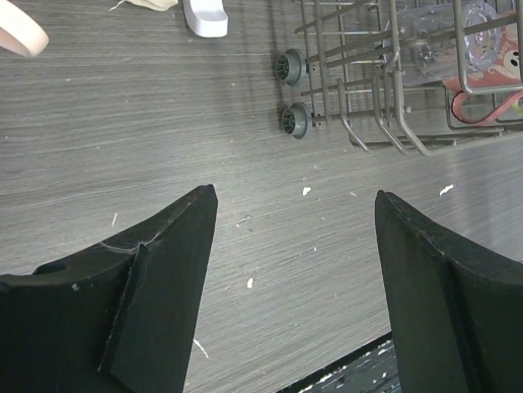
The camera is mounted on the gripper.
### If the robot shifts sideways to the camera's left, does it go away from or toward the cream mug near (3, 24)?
toward

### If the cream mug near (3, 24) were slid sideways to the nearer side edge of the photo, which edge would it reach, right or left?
left

